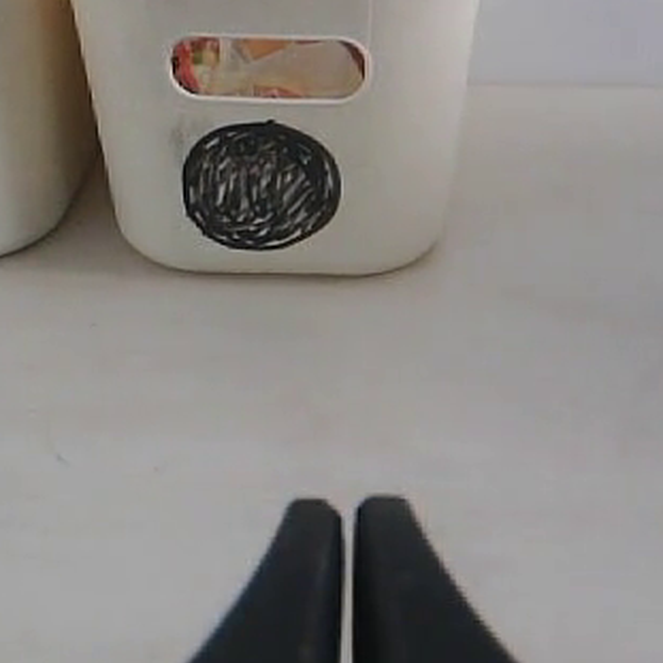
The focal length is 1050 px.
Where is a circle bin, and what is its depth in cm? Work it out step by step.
Location: (348, 190)
Edge pixels: (86, 55), (470, 55)
Size in pixels = 470 - 86 = 384 px
Real size ≈ 16.0 cm
Depth = focal length × real size / size in pixels = 1050 × 16.0 / 384 = 43.8 cm
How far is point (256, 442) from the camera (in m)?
0.397
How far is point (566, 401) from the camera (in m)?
0.420
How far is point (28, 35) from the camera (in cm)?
45.2
